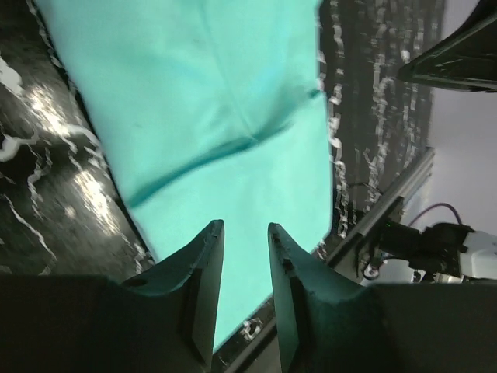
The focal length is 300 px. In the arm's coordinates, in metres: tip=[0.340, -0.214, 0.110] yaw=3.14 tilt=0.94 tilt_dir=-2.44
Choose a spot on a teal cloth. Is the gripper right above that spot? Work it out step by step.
Teal cloth: at (206, 105)
Spot straight below the gripper: (155, 189)
Offset right in the image ≈ 0.045 m
Offset up in the image ≈ 0.054 m
Image right, in the arm's axes = (cos(yaw), sin(yaw)) = (cos(3.14), sin(3.14)) = (-1.000, 0.002)
Image up, in the arm's axes = (-sin(yaw), cos(yaw)) = (-0.002, -1.000)
Move = offset right · image right + offset up · image up = 0.045 · (-1.000, 0.002) + 0.054 · (-0.002, -1.000) = (-0.045, -0.054) m
Goal = tip + move = (0.340, -0.214) + (-0.045, -0.054) = (0.295, -0.268) m
Distance to move = √((-0.045)² + (-0.054)²) = 0.070 m
Lined up (within 0.02 m)? 0.070 ≥ 0.02, so no
